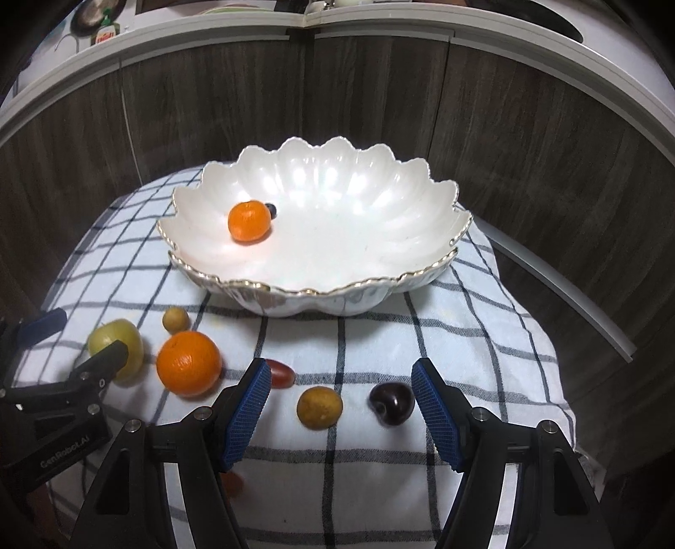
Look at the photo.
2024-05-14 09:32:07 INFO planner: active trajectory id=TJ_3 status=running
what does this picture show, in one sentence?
A robot gripper's view of loose fruit on a checked tablecloth in front of a white fluted bowl, in what looks like a kitchen.
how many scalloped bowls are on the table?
Just one.
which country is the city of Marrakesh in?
Marrakesh is in Morocco.
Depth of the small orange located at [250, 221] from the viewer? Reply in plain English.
The picture puts the small orange located at [250, 221] at a depth of 9.2 inches.
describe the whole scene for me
A white scalloped bowl with a gold-coloured rim sits on a table covered with a white and dark checked cloth, holding an orange fruit and a small dark item. More fruit, including an orange and a dark round one, lies on the cloth in front of it, with black gripper parts in the foreground. Behind the table are dark wood-look cabinets under a pale countertop.
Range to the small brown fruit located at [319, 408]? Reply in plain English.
As far as I can tell, the small brown fruit located at [319, 408] is 5.3 inches from the camera.
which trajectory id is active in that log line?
TJ_3
